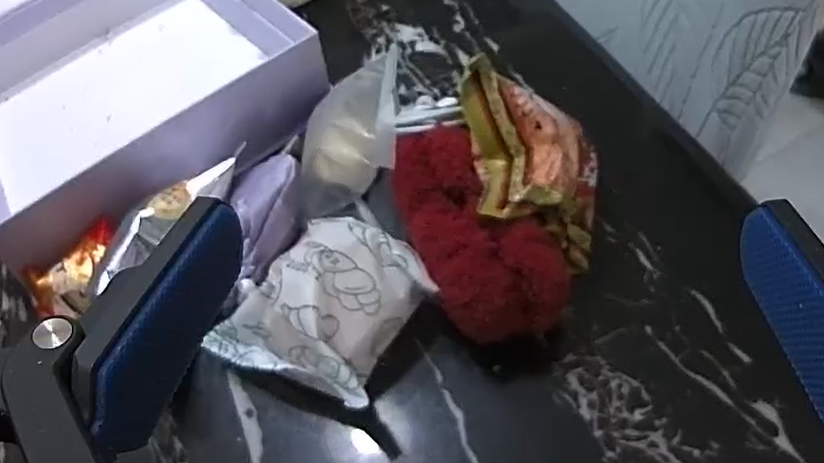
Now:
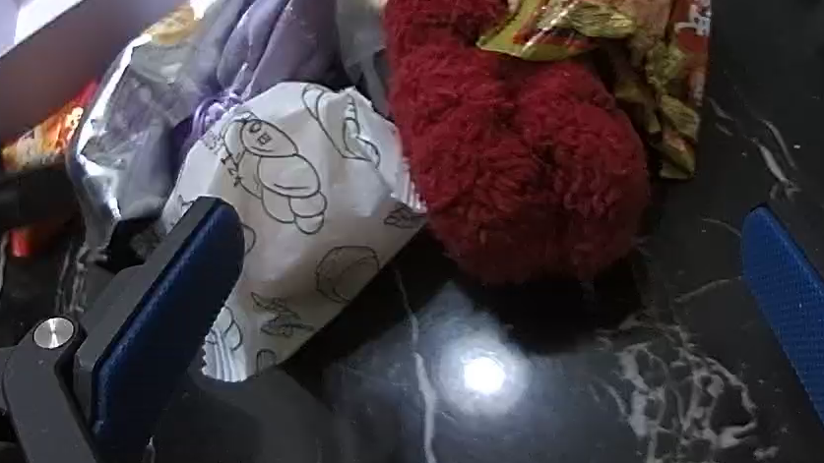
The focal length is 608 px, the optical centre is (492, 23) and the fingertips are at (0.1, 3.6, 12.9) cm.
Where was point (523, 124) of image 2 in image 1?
[504, 256]
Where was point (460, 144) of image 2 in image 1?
[471, 269]
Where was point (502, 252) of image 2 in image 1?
[496, 325]
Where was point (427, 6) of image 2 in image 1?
[425, 178]
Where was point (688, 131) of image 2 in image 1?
[584, 246]
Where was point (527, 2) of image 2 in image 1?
[493, 177]
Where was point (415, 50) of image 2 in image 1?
[421, 207]
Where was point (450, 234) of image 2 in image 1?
[466, 317]
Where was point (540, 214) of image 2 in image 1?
[515, 303]
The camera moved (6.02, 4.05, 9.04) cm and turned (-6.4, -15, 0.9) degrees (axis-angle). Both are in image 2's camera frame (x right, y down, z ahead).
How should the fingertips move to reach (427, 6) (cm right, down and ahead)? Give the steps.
Match in image 1: (425, 178)
Lens distortion: small
Without the rotation = (425, 178) rotated by (6.4, 15, -0.9) degrees = (587, 108)
Disparity in x = 587 − 427 = 160 px
Pixels from centre = 587 − 492 = 95 px
Depth = (focal length × move right − pixels from centre × move ahead) / disparity = (608 × 6.02 − 95 × 9.04) / 160 = (3660.16 − 858.8) / 160 = 2801.36 / 160 = 17.5 cm
Right of the camera = (x − centre x) × depth / focal length = (427 − 492) × 17.5 / 608 = -1.9 cm
Down from the camera = (y − centre y) × depth / focal length = (6 − 23) × 17.5 / 608 = -0.5 cm
Offset = (right, down, depth) − fingertips = (-1.9, -0.5, 17.5) − (0.1, 3.6, 12.9) = (-2.0, -4.1, 4.6) cm
Between the fingers? no
